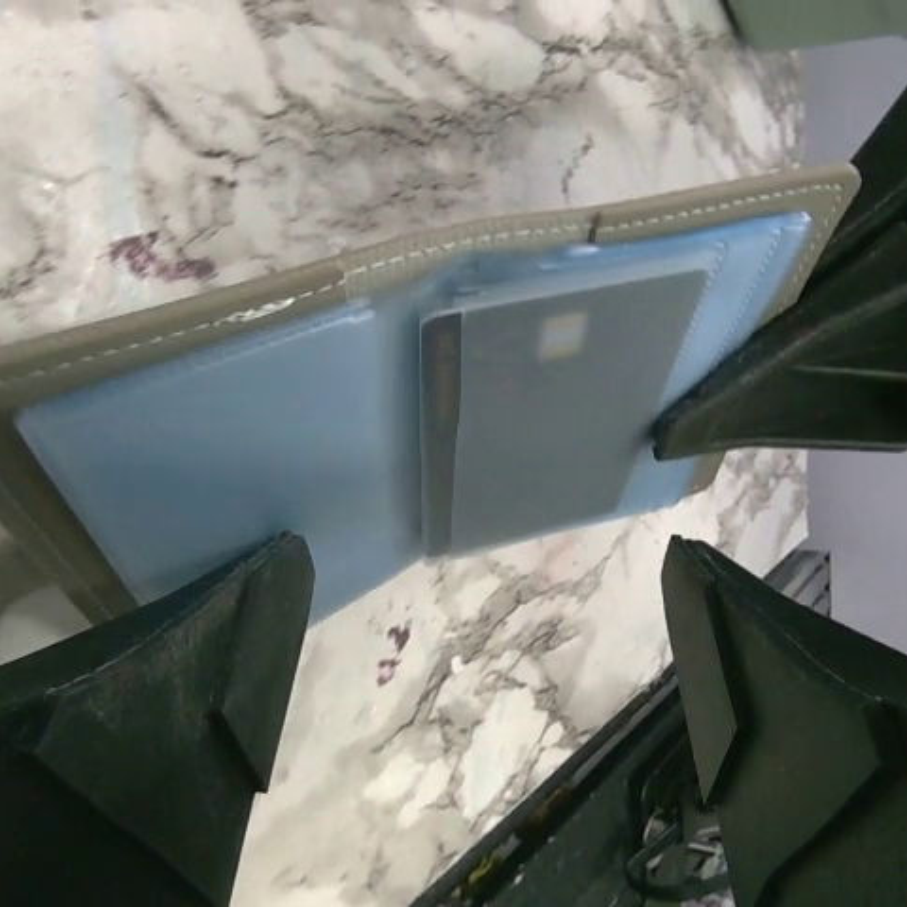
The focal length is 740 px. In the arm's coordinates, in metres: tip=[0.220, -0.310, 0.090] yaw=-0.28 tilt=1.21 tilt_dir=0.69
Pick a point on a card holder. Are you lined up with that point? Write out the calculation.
Card holder: pixel (191, 473)
Going straight down, the gripper lands at: (374, 547)
Offset right in the image ≈ -0.050 m
Offset up in the image ≈ 0.017 m
Image right, in the arm's axes = (cos(yaw), sin(yaw)) = (cos(-0.28), sin(-0.28)) = (0.961, -0.276)
Image up, in the arm's axes = (-sin(yaw), cos(yaw)) = (0.276, 0.961)
Move = offset right × image right + offset up × image up = -0.050 × (0.961, -0.276) + 0.017 × (0.276, 0.961) = (-0.043, 0.030) m
New position = tip + move = (0.220, -0.310) + (-0.043, 0.030) = (0.177, -0.280) m
Length of the move = √((-0.043)² + 0.030²) = 0.052 m
Lined up (within 0.02 m)? 0.052 ≥ 0.02, so no
